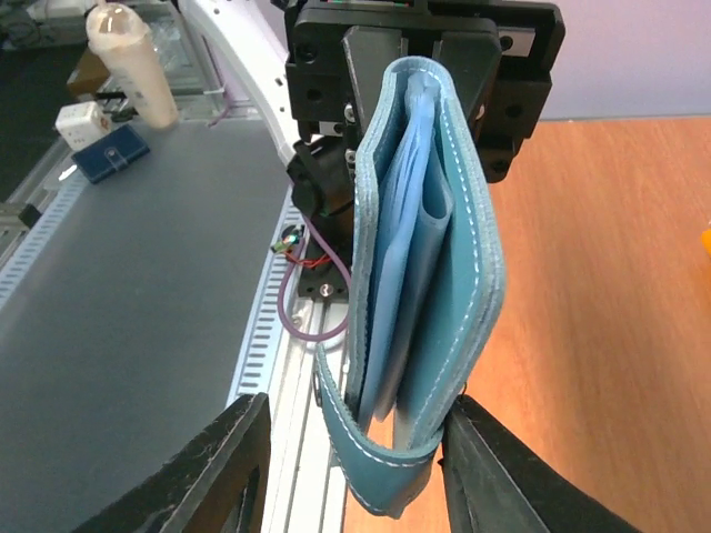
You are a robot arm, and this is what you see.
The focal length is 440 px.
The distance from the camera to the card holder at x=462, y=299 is 7 cm.
